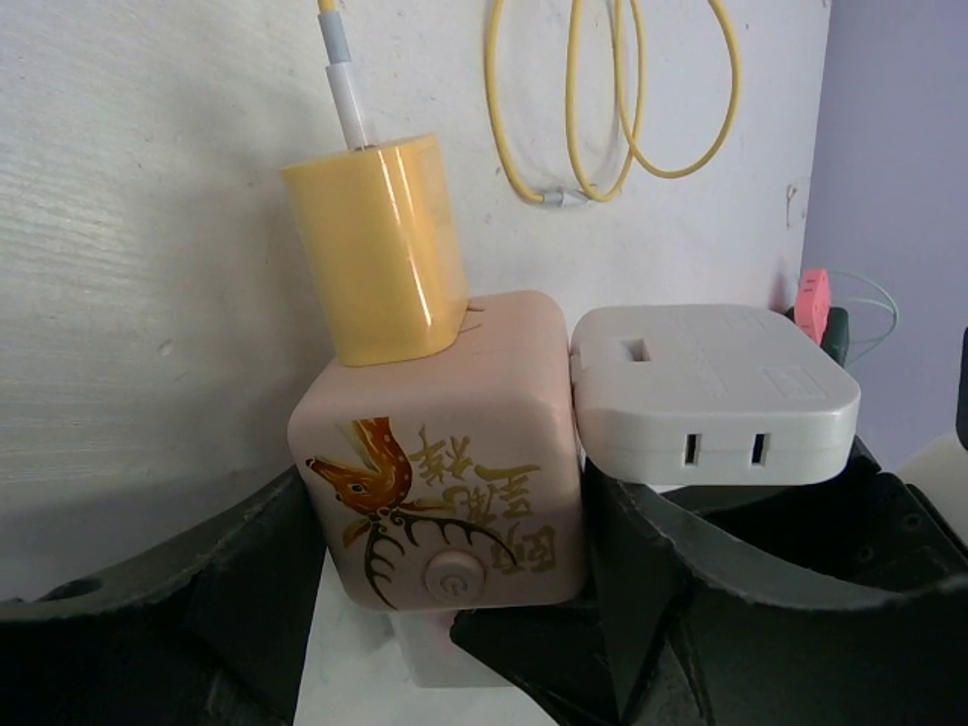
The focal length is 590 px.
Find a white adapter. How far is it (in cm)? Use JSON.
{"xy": [698, 394], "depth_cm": 11.7}
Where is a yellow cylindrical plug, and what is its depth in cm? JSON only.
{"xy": [374, 218], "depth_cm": 11.5}
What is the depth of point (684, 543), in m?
0.089
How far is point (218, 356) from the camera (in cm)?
14.1
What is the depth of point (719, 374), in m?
0.124
